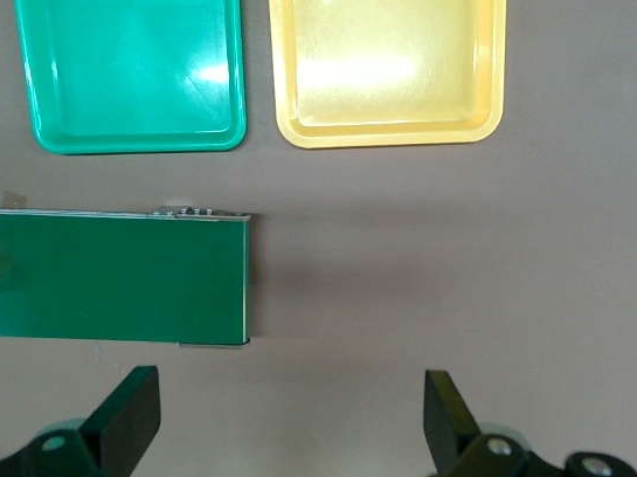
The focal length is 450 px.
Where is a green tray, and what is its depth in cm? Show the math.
Position in the image: (129, 15)
Edges: (21, 44), (240, 38)
Span in the image = √((240 - 21)² + (44 - 38)²) = 219 px
Physical span ≈ 24.9 cm
Distance = focal length · physical span / span in the image = 450 · 24.9 / 219 = 51.2 cm
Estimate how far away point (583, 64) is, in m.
0.54
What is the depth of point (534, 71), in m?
0.54
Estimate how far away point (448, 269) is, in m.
0.59
